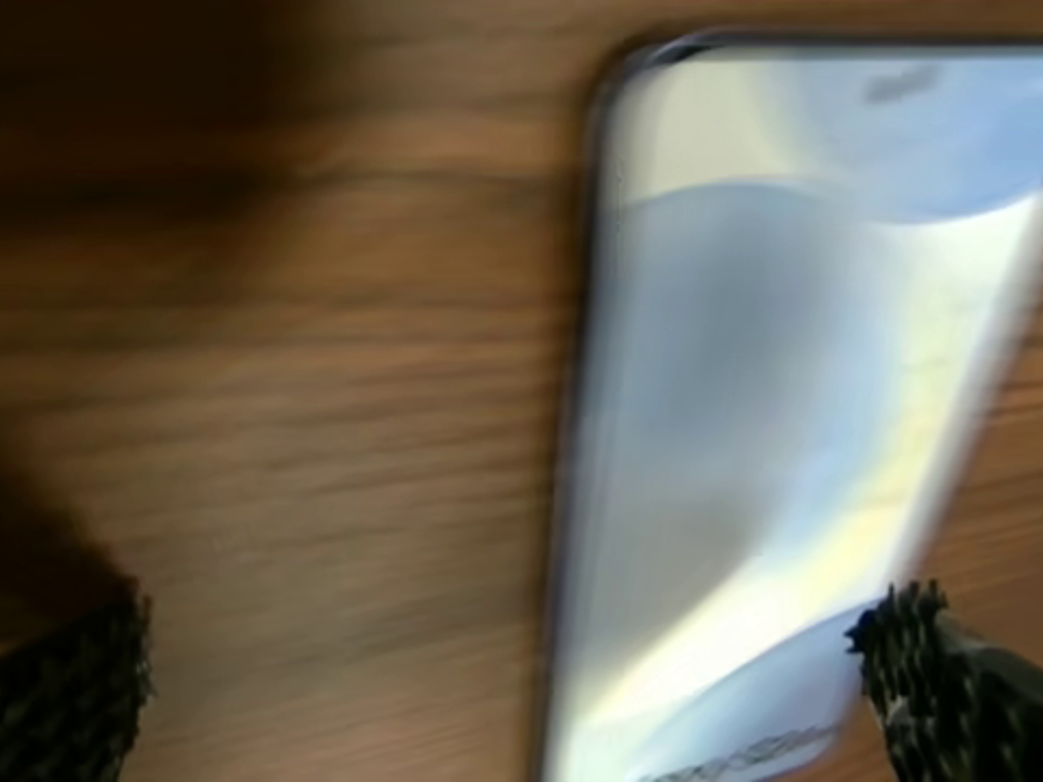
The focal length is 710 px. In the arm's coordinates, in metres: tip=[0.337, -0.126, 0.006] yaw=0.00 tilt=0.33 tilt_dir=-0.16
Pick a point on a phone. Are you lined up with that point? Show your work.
Phone: at (839, 181)
Spot straight below the gripper: (442, 552)
Gap right in the picture ≈ 0.060 m
Gap up in the picture ≈ 0.054 m
Picture right, in the arm's axes = (cos(yaw), sin(yaw)) = (cos(0.00), sin(0.00)) = (1.000, 0.000)
Picture up, in the arm's axes = (-sin(yaw), cos(yaw)) = (0.000, 1.000)
Move = gap right · picture right + gap up · picture up = 0.060 · (1.000, 0.000) + 0.054 · (0.000, 1.000) = (0.060, 0.054) m
New position = tip + move = (0.337, -0.126) + (0.060, 0.054) = (0.397, -0.072) m
Length of the move = √(0.060² + 0.054²) = 0.081 m
Lined up (within 0.02 m)? 0.081 ≥ 0.02, so no
